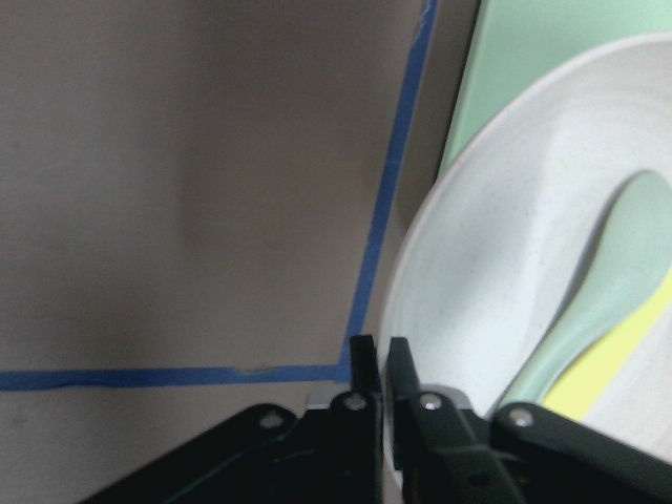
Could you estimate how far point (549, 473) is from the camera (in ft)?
0.33

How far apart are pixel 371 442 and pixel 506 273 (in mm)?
102

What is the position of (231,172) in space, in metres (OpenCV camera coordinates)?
(-0.054, -0.037, 0.234)

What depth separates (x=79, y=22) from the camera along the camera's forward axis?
0.20 m

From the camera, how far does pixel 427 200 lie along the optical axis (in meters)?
0.15

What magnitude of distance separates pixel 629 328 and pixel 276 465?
173 mm

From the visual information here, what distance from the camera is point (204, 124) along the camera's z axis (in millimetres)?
224

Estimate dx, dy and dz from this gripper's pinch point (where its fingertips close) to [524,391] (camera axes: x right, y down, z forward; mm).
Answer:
(61, 18, 40)

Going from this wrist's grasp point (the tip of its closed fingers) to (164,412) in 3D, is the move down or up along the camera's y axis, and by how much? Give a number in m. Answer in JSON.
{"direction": "down", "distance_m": 0.045}

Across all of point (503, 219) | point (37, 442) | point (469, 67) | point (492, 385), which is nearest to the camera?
point (503, 219)

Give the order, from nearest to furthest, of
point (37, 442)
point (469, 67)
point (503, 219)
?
1. point (503, 219)
2. point (37, 442)
3. point (469, 67)

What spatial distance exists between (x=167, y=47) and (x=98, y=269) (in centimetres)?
10.3

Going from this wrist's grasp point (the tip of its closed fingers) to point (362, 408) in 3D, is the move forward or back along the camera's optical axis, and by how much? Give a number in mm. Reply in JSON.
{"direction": "back", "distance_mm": 48}

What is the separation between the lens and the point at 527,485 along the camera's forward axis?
0.258 ft

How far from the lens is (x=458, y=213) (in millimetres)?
161

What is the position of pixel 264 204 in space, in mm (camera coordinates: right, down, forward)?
(-40, -23, 244)

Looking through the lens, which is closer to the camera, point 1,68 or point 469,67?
point 1,68

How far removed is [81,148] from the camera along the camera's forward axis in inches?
8.19

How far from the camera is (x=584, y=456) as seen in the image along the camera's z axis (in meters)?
0.09

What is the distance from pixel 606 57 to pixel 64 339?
242mm

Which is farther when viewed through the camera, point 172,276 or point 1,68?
point 172,276

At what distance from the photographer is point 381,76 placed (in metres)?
0.25

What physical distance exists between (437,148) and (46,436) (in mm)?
245

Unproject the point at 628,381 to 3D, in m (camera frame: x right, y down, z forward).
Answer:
(0.126, 0.058, 0.217)

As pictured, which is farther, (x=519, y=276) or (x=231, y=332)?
(x=231, y=332)

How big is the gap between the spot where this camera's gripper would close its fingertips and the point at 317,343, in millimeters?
122

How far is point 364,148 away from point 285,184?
0.05 metres
